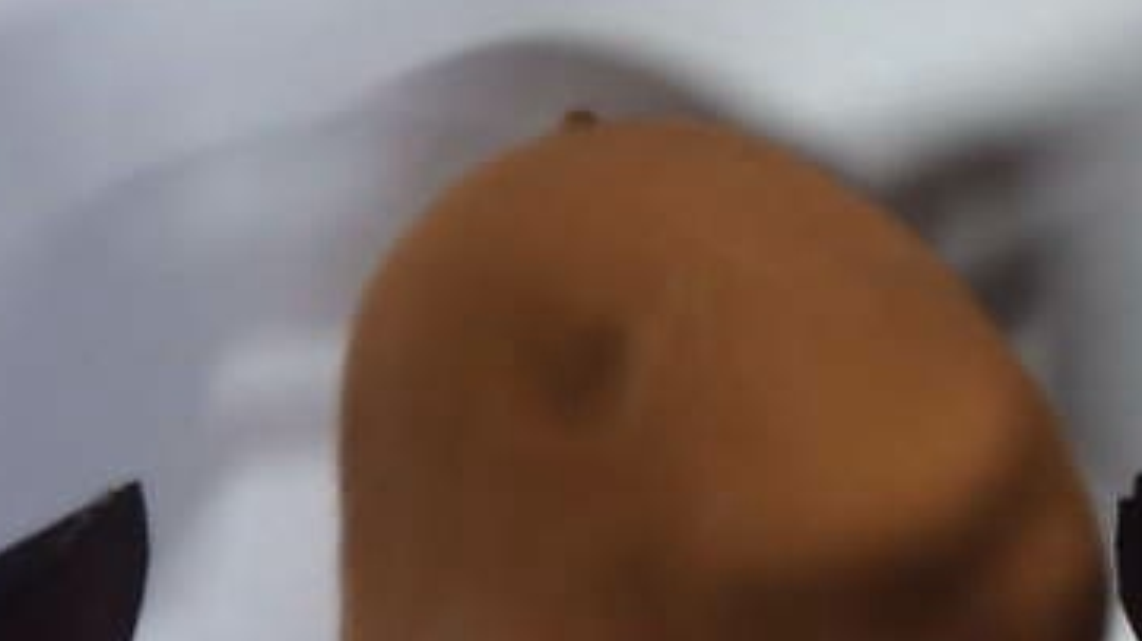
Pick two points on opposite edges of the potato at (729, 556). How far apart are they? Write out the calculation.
Actual size ≈ 6.5 cm
Edge pixels: (341, 556), (1105, 556)
Size in the image = 1105 - 341 = 764 px
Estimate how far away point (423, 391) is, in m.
0.122
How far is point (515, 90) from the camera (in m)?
0.164
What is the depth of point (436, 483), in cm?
11.8
